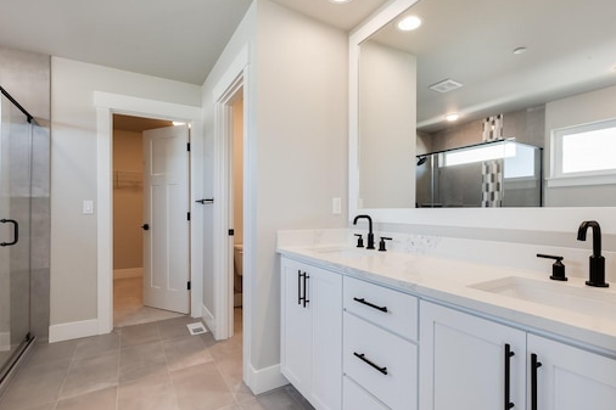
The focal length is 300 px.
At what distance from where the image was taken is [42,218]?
2561 millimetres

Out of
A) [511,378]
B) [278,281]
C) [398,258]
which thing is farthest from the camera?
[278,281]

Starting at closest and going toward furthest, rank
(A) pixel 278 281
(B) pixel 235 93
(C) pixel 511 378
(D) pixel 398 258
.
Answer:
(C) pixel 511 378, (D) pixel 398 258, (A) pixel 278 281, (B) pixel 235 93

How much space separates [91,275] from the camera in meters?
2.69

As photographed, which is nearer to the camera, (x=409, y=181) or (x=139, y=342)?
(x=409, y=181)

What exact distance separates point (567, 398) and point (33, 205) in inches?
135

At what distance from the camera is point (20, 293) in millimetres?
2352

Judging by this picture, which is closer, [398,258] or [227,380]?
[398,258]

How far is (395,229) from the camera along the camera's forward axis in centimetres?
184

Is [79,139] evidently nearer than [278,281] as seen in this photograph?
No

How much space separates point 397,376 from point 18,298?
284 centimetres

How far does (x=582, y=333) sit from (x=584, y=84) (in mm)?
933

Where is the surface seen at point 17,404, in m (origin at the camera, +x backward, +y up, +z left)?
(-1.71, -1.13, 1.64)

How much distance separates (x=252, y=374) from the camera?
1.79 m

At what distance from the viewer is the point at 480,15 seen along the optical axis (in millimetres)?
1458

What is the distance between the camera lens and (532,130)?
118 centimetres

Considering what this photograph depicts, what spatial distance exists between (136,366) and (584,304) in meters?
2.56

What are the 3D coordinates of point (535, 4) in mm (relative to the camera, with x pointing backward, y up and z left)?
(-1227, 835, -952)

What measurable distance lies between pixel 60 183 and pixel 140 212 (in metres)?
2.52

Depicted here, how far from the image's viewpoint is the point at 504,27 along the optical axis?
1368 millimetres

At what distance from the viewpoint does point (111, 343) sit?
98.1 inches

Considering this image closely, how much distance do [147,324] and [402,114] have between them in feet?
9.71

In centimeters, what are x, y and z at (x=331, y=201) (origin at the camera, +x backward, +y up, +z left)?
(-205, 2, -17)
